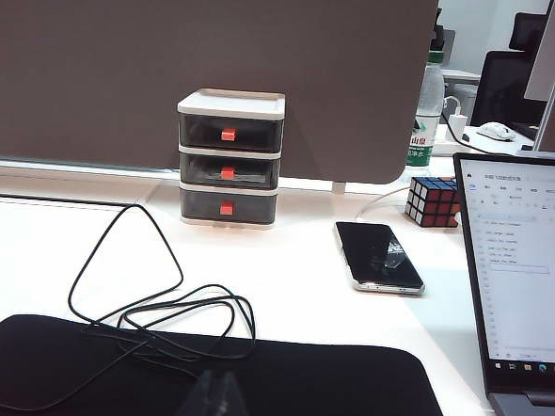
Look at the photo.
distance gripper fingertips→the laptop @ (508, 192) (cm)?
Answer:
~36.8 cm
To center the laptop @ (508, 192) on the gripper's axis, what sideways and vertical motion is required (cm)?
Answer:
right: 22.2 cm; down: 9.2 cm
